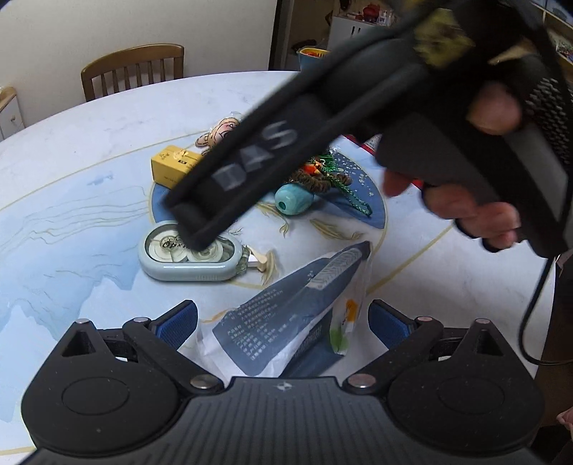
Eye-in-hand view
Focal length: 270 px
i need the depth for the spot at column 286, row 28
In centimeters, please.
=> 239.3
Distance of the teal sharpener at pixel column 294, row 202 from the lens in centimeters?
=> 23.4
What's the spatial distance between the yellow box at pixel column 176, row 166 and the teal sharpener at pixel column 294, row 202 in centimeters?
=> 11.4
Depth order question: does the spot at column 246, row 259 come after the spot at column 276, row 45 going away from the camera? Return a boolean.
=> False
